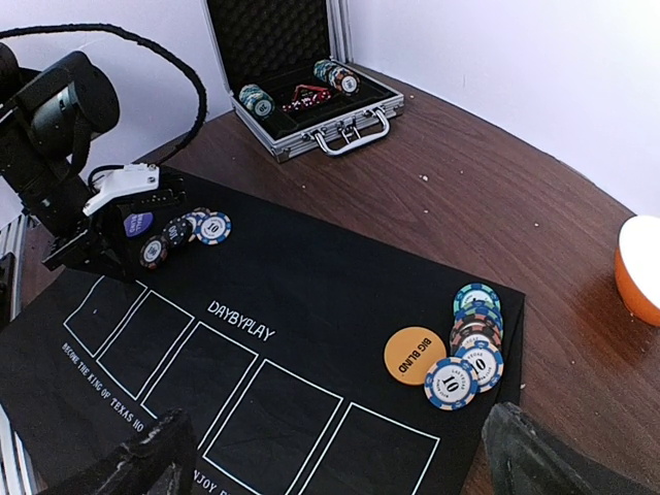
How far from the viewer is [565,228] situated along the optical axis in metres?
0.32

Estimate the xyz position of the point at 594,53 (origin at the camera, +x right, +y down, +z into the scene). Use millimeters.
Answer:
(300, -221, 283)

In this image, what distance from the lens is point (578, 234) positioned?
31.5 cm

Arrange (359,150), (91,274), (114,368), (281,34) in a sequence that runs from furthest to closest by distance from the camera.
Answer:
(281,34) > (359,150) > (91,274) > (114,368)

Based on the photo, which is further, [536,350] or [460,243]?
[460,243]

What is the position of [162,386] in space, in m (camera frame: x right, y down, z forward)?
(-0.148, 0.121, 0.259)

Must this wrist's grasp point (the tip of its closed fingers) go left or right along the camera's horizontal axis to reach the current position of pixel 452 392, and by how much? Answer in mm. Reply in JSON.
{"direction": "right", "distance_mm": 83}

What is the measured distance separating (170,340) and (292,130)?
286 millimetres

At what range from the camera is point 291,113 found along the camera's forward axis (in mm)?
496

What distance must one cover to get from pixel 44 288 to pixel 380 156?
1.568 ft

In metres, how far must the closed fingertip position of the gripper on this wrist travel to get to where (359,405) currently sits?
0.16

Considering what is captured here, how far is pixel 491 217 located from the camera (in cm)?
34.4

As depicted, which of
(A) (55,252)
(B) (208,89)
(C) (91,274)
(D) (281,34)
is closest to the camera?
(A) (55,252)

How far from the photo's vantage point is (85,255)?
10.12 inches

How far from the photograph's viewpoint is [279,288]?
31.2 centimetres

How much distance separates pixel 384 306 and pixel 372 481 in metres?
0.14

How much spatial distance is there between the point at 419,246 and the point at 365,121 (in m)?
0.22

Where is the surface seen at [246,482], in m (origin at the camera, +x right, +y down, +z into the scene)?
(-0.063, 0.169, 0.205)

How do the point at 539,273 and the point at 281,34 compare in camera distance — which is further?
the point at 281,34

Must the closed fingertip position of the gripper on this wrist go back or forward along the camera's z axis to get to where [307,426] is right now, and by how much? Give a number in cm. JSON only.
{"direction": "forward", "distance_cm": 13.9}

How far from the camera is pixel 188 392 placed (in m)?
0.25

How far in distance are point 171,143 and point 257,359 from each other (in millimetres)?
427

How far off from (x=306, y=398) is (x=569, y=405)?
208 mm

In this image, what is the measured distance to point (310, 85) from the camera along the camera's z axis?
563mm

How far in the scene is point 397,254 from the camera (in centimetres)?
32.2

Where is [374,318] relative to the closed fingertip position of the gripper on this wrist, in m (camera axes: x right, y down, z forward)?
(0.031, 0.006, 0.190)

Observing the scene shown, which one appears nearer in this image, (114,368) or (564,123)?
(114,368)
